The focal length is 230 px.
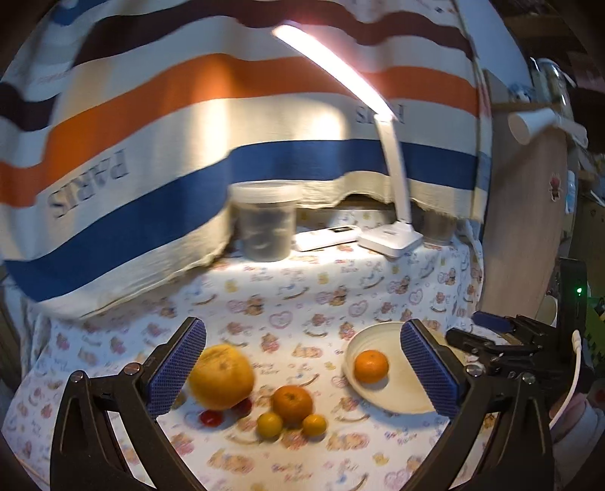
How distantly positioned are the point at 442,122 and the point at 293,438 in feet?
1.59

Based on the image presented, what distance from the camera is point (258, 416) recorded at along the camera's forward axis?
227 mm

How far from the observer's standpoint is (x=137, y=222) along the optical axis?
216 millimetres

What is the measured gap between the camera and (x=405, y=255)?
0.37 m

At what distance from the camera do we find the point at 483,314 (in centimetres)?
21.0

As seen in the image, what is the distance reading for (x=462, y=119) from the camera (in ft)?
0.87

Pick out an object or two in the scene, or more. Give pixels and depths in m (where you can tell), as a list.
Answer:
- lit white desk lamp (391, 238): 0.370 m
- tangerine (371, 366): 0.264 m
- striped hanging cloth (151, 151): 0.200 m
- clear lidded jar (265, 221)
- wooden panel (526, 227)
- plate (393, 393): 0.252 m

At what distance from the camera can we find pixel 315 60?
0.18 m

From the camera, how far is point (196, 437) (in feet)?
0.60

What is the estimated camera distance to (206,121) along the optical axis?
0.700 ft

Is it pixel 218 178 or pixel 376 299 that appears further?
pixel 376 299

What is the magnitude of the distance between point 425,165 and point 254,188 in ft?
0.90

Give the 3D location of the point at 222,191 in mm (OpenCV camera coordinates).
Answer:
(-98, -76, 270)

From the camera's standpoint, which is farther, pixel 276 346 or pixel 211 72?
pixel 276 346

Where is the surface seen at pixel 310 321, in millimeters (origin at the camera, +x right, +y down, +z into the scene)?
(15, 110, 357)

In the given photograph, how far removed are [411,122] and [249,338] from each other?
430 mm

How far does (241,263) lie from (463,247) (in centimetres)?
45.2

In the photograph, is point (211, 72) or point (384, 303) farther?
point (384, 303)
